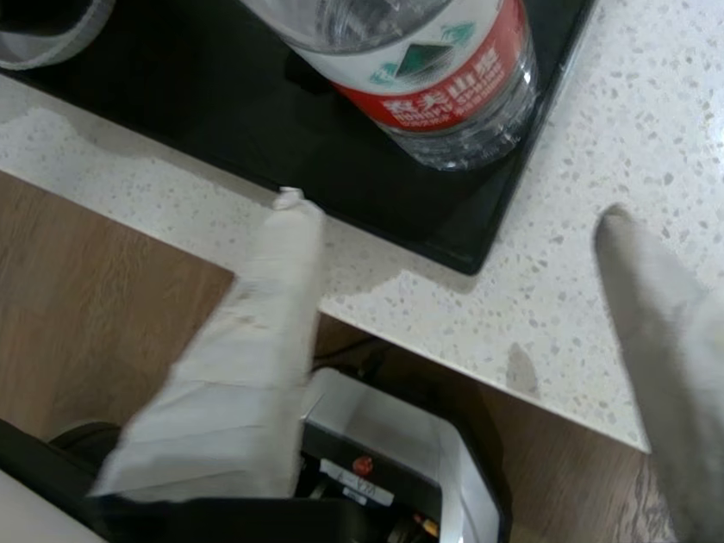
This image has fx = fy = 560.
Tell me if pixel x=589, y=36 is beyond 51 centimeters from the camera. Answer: No
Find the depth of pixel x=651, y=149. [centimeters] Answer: ~20.5 centimeters
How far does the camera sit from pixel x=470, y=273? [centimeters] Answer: ~22.6 centimeters
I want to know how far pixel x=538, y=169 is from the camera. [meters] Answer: ~0.225 meters
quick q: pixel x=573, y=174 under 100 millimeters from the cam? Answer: No
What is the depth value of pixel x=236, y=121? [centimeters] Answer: ~28.4 centimeters
